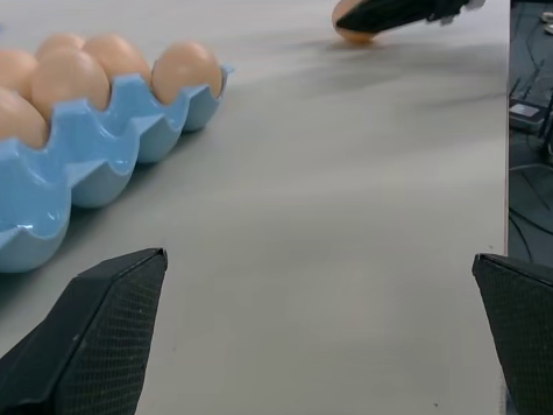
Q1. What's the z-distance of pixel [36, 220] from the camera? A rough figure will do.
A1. It's about 18 cm away.

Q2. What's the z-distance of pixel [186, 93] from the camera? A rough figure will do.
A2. It's about 26 cm away.

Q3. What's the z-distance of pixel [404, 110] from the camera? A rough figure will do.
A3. It's about 31 cm away.

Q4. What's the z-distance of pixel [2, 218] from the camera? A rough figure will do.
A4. It's about 18 cm away.

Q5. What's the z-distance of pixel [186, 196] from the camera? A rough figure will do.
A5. It's about 24 cm away.

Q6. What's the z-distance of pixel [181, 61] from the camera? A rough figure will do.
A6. It's about 27 cm away.

